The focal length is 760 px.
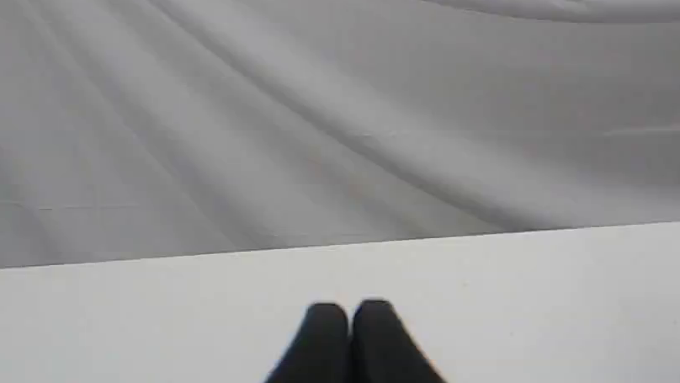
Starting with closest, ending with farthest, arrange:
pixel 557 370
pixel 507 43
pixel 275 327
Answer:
1. pixel 557 370
2. pixel 275 327
3. pixel 507 43

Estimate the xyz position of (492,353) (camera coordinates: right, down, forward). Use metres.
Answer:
(0.105, 0.112, 0.526)

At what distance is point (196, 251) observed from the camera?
1269 millimetres

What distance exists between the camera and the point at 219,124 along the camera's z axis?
1210mm

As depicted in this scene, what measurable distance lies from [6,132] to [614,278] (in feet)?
3.135

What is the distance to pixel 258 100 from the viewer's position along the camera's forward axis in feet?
3.943

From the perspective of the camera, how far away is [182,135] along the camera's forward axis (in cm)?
120.8

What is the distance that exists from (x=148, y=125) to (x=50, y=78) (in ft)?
0.534

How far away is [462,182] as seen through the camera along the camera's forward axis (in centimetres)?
122.2

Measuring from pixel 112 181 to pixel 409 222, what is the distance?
49.1 cm

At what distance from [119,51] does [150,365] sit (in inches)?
28.72

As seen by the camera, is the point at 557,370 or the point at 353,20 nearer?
the point at 557,370

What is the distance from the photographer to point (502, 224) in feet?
4.089

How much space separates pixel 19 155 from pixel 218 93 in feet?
1.075

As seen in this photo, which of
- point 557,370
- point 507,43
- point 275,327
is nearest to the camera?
point 557,370

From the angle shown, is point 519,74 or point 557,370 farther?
point 519,74

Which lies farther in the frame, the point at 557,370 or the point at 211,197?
the point at 211,197

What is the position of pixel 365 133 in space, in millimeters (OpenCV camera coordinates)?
(41, -93, 1206)

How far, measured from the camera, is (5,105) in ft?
3.868

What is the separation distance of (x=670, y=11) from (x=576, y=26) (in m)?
0.124

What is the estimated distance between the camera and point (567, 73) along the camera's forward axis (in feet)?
3.682

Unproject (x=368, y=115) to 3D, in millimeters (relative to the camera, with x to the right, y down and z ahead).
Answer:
(45, -120, 1195)

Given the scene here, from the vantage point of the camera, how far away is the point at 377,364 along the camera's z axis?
95 millimetres
